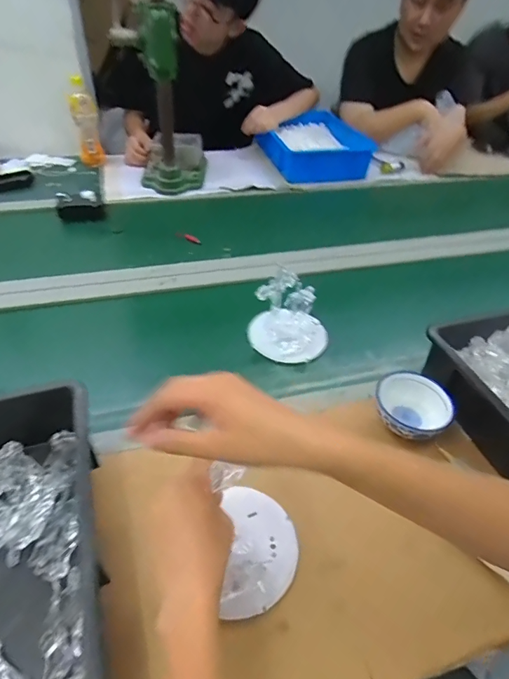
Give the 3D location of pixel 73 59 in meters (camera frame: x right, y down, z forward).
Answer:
(-0.506, -0.782, 1.168)

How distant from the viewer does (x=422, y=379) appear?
580mm

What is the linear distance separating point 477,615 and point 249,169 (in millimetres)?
1206

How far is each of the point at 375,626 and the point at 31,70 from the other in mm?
1503

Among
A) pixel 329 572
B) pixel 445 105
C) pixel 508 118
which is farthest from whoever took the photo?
pixel 508 118

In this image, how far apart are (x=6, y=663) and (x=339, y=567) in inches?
12.31

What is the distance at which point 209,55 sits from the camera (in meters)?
1.24

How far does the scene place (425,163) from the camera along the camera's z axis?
1635 mm

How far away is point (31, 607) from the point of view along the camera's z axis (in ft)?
1.29

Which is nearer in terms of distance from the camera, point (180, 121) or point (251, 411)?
point (251, 411)

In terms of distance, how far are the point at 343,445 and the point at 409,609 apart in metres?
0.25

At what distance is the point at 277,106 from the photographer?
160.6cm

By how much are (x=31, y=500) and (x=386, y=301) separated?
2.794ft

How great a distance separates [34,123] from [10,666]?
140.4 centimetres

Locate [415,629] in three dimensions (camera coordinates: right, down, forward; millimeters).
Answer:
(156, 281, 406)

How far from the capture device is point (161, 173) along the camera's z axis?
110.5 cm

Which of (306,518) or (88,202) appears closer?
(306,518)

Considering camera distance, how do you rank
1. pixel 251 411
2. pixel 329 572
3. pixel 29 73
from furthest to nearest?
pixel 29 73
pixel 329 572
pixel 251 411

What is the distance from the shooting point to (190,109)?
1318 mm

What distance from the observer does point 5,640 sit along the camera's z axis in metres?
0.37

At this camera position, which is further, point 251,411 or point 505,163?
point 505,163

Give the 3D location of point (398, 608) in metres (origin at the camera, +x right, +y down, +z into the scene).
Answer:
(0.143, 0.268, 0.417)

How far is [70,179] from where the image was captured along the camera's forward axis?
3.707 feet
